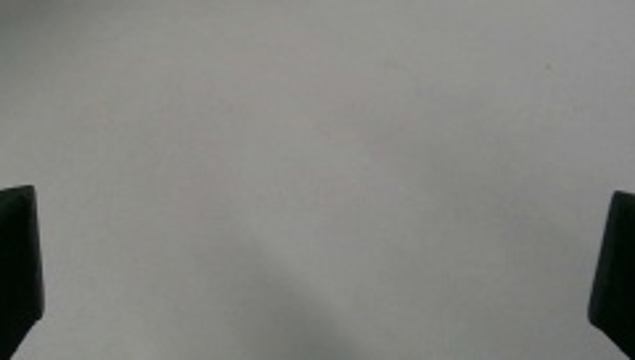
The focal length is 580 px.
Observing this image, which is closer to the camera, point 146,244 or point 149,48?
point 146,244

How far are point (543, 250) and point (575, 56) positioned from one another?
2.90 inches

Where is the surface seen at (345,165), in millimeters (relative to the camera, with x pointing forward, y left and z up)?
(195, -9, 5)

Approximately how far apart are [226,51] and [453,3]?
94 mm

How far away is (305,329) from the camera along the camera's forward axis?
0.541 feet

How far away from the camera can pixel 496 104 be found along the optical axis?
0.641 ft

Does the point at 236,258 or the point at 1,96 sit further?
the point at 1,96

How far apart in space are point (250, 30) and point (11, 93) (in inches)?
4.81

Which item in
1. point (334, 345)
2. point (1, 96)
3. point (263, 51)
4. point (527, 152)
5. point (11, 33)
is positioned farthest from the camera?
point (11, 33)

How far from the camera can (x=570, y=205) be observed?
16.9 cm

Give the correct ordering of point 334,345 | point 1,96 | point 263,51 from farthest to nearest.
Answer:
1. point 1,96
2. point 263,51
3. point 334,345

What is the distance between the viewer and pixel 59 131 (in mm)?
239

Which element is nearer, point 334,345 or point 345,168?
point 334,345

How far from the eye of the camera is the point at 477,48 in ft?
0.69

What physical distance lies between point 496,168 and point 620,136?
3.6 cm

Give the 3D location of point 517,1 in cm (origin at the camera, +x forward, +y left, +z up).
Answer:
(22.0, -7.4, 6.7)

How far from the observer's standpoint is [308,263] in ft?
0.58

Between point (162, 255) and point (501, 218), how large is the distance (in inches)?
4.21

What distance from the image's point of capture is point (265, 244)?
184 mm

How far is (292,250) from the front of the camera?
18.0 cm

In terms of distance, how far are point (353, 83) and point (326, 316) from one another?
0.09m

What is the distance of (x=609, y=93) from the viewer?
0.616 feet

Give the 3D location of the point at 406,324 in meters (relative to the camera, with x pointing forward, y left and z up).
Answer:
(0.160, -0.023, -0.039)
